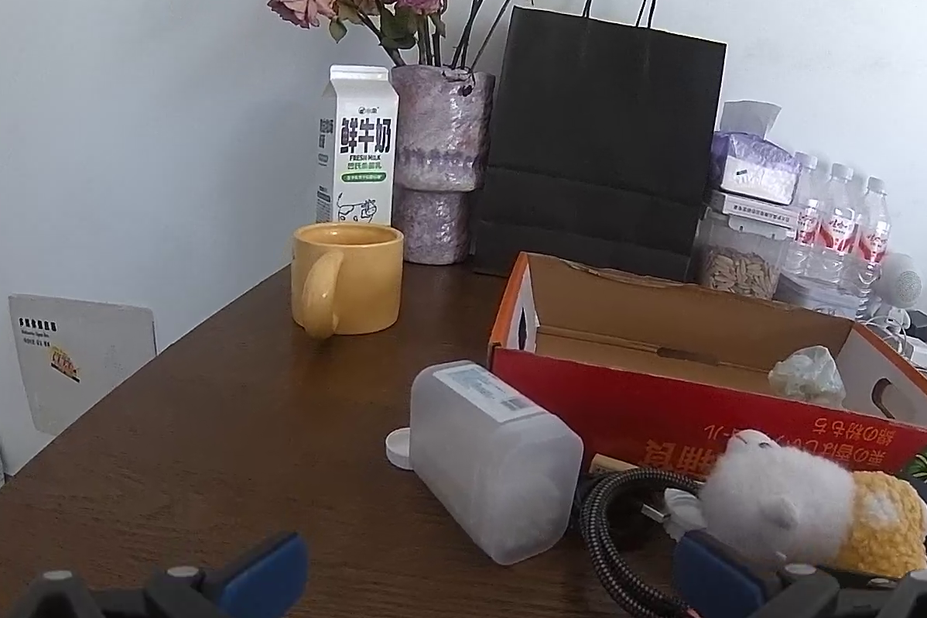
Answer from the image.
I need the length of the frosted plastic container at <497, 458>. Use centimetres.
The true length of the frosted plastic container at <497, 458>, not its pixel size, is 9.8 centimetres.

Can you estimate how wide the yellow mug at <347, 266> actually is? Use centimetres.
A gripper closing on the yellow mug at <347, 266> needs an opening of about 9.3 centimetres.

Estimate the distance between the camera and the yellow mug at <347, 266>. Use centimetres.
In camera coordinates, the yellow mug at <347, 266> has a depth of 43.8 centimetres.

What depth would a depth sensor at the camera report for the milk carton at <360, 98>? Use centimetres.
From the look of it, the milk carton at <360, 98> is 55.6 centimetres from the camera.

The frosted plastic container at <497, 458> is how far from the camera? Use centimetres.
The frosted plastic container at <497, 458> is at a depth of 23.3 centimetres.

